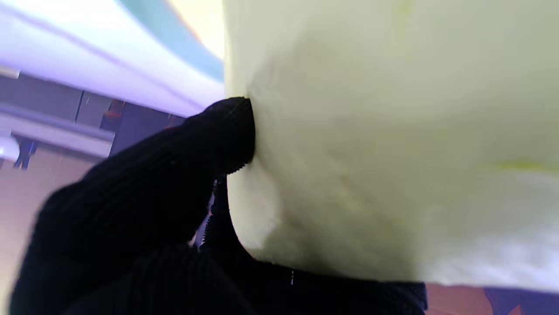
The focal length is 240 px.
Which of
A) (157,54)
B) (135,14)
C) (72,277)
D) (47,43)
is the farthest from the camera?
(47,43)

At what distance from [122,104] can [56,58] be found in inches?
5.09

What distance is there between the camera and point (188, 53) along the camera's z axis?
0.490 ft

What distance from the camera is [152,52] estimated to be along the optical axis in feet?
0.702

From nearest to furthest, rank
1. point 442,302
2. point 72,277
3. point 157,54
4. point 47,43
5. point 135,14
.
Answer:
point 72,277, point 135,14, point 157,54, point 47,43, point 442,302

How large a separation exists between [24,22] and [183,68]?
0.528 ft

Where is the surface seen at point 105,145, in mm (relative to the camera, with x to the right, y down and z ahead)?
(-303, -33, 437)

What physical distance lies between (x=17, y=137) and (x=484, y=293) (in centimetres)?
86.3

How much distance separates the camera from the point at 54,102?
0.445m

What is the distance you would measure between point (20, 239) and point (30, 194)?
81 millimetres

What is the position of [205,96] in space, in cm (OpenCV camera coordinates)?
(-7.8, -8.1, 28.8)

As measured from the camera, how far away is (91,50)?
0.249 metres

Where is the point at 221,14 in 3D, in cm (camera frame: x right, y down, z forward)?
(-2.3, -7.0, 11.1)

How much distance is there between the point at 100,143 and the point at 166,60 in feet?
1.022

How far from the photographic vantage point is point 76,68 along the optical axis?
32.2cm

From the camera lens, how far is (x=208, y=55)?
15.3cm

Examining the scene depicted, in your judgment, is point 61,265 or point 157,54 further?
point 157,54

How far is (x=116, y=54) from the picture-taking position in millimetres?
241

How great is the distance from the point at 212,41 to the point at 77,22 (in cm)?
15.1

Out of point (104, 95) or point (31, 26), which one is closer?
point (31, 26)

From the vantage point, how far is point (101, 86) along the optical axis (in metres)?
0.372

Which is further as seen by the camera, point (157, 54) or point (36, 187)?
point (36, 187)

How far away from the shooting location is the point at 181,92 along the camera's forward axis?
29.7 cm
